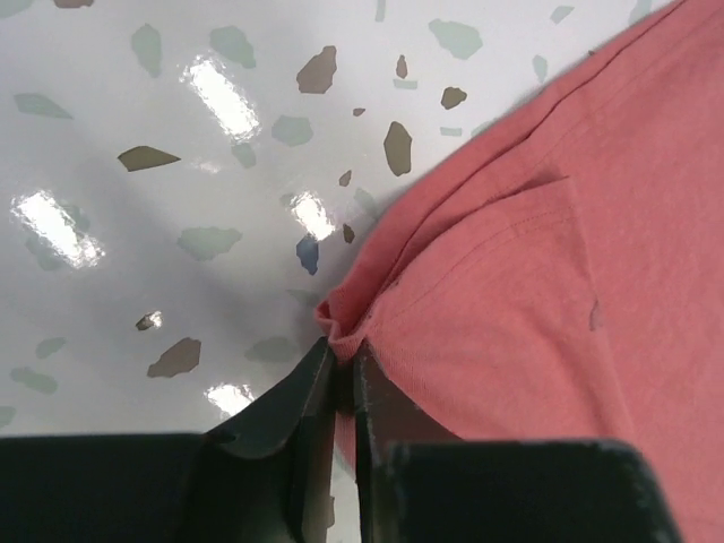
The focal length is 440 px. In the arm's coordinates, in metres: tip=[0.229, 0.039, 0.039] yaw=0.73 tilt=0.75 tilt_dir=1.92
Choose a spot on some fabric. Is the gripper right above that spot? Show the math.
Fabric: pixel (536, 293)
Spot straight below the gripper: (329, 332)
Gap right in the image ≈ 0.102 m
Gap up in the image ≈ 0.007 m
Image right, in the arm's axes = (cos(yaw), sin(yaw)) = (cos(0.73), sin(0.73)) = (0.745, 0.667)
Image up, in the arm's axes = (-sin(yaw), cos(yaw)) = (-0.667, 0.745)
Move = gap right × image right + gap up × image up = 0.102 × (0.745, 0.667) + 0.007 × (-0.667, 0.745) = (0.071, 0.073) m
New position = tip + move = (0.229, 0.039) + (0.071, 0.073) = (0.300, 0.112) m
Distance to move = √(0.071² + 0.073²) = 0.102 m
Lined up (within 0.02 m)? 0.102 ≥ 0.02, so no
